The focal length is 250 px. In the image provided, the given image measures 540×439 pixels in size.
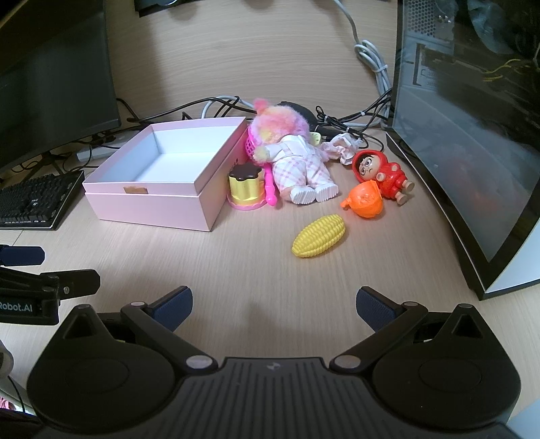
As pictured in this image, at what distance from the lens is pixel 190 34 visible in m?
0.36

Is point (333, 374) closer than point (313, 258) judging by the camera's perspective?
Yes

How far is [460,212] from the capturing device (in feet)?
0.75

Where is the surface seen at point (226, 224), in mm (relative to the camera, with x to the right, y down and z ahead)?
(-56, -6, 294)

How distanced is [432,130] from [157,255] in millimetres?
386

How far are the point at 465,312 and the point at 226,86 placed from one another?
522 mm

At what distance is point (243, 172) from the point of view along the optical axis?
0.30 metres

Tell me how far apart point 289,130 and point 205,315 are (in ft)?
0.82

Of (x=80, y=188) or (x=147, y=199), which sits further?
(x=80, y=188)

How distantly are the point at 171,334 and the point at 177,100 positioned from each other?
533mm

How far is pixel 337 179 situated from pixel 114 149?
48.4 cm

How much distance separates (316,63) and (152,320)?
500 mm

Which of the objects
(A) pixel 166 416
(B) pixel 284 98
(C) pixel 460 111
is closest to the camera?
(A) pixel 166 416

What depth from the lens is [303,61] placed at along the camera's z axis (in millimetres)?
406

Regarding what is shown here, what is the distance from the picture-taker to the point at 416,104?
305 millimetres

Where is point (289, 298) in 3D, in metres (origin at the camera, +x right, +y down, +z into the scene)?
(0.014, 0.062, 0.222)

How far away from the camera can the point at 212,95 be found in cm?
45.8

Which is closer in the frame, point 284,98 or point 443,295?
point 443,295

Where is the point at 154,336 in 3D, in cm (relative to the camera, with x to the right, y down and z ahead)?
(-3.5, 3.2, 6.3)

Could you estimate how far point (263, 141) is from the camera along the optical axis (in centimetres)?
32.2

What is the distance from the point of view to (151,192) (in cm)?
25.8

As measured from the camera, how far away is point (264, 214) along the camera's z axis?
30.3 centimetres

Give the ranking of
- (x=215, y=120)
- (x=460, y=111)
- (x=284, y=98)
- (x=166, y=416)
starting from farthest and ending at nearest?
1. (x=284, y=98)
2. (x=215, y=120)
3. (x=460, y=111)
4. (x=166, y=416)
